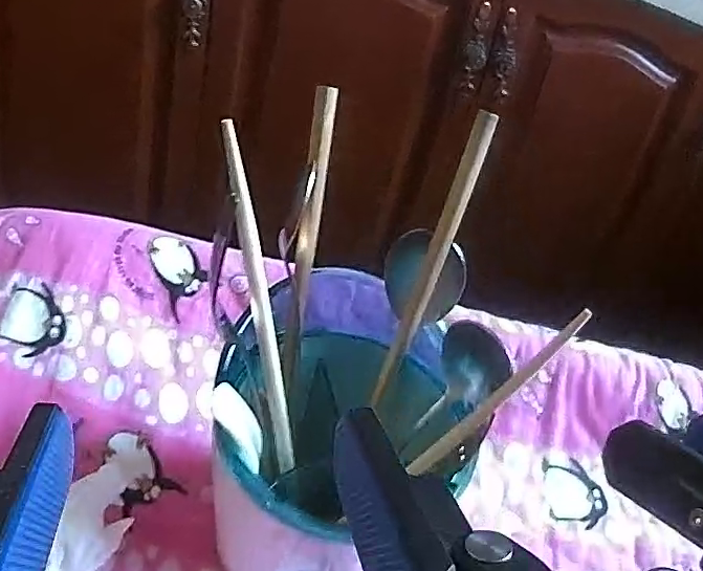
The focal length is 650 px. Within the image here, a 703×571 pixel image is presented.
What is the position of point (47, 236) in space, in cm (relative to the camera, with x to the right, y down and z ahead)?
(-21.2, -3.5, 41.8)

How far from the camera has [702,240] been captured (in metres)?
1.08

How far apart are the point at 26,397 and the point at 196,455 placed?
10.9 cm

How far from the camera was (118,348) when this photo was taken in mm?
385

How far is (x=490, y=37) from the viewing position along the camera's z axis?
2.823ft

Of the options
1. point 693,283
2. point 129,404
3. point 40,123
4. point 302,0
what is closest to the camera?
point 129,404

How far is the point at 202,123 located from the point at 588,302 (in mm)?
764

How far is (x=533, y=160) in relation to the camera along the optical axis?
0.99 meters

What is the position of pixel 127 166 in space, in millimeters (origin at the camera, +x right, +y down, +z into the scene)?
(-355, -193, 977)

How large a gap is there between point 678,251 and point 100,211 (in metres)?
1.04

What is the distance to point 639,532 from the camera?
0.40m

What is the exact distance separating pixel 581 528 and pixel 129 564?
0.29 metres

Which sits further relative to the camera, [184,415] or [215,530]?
[184,415]

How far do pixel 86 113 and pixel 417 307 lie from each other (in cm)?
81.2

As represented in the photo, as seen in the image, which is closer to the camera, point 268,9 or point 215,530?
point 215,530

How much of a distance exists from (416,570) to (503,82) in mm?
915

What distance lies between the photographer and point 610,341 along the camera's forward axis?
123.4 cm

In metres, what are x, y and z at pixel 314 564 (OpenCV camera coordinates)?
(-0.011, 0.117, 0.256)

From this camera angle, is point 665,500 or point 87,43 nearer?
point 665,500

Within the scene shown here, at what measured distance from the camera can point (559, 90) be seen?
914mm

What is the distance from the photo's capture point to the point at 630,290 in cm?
115.0

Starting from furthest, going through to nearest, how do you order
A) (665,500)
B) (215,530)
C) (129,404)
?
(129,404)
(215,530)
(665,500)

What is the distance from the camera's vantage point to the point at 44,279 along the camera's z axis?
1.299 ft
